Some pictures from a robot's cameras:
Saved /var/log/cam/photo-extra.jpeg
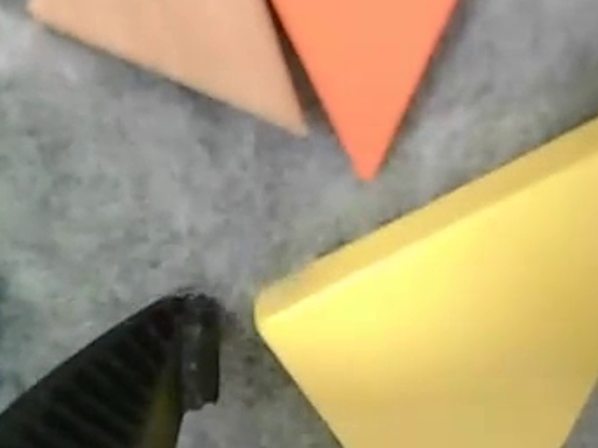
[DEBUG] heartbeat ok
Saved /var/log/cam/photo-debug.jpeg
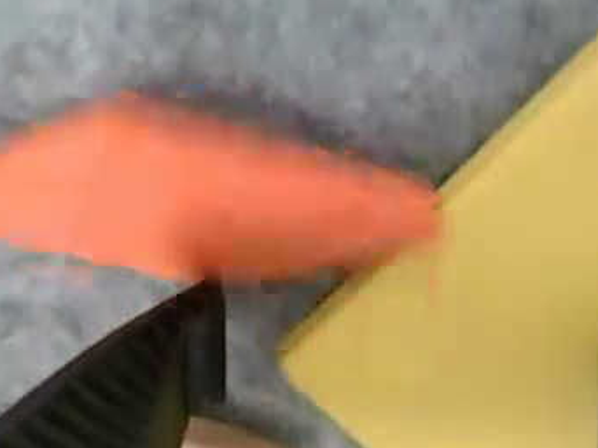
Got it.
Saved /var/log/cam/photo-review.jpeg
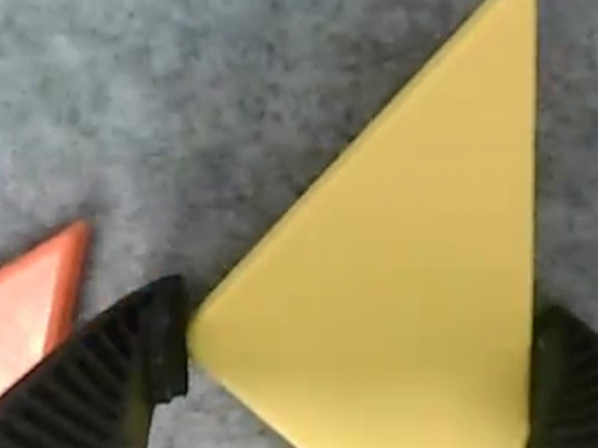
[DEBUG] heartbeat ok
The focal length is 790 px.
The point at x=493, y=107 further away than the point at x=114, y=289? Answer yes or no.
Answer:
no
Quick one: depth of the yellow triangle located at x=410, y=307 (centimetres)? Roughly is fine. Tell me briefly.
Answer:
That's 11 cm.
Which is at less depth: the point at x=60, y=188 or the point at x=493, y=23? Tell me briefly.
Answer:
Should be the point at x=493, y=23.
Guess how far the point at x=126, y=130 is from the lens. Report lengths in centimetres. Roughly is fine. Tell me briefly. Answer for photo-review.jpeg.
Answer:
The depth is 12 cm.
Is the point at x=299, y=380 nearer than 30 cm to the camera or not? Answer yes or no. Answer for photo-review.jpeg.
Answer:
yes
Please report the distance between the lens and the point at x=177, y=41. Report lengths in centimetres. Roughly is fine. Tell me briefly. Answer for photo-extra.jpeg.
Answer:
Depth: 10 cm.
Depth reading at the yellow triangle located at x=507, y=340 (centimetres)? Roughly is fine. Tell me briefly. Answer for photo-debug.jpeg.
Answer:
The depth is 13 cm.
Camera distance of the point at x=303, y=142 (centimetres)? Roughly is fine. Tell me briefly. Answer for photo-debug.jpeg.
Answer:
12 cm or so.
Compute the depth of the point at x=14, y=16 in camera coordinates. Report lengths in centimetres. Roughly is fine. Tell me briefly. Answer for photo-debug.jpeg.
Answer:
Roughly 12 cm.
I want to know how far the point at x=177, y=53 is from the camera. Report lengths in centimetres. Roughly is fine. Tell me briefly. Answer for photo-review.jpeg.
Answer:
12 cm or so.
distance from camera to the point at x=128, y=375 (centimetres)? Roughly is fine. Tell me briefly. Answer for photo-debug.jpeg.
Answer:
I'd estimate 10 cm.
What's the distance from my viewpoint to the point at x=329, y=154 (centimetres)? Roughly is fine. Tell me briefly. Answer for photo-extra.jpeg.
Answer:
I'd estimate 12 cm.
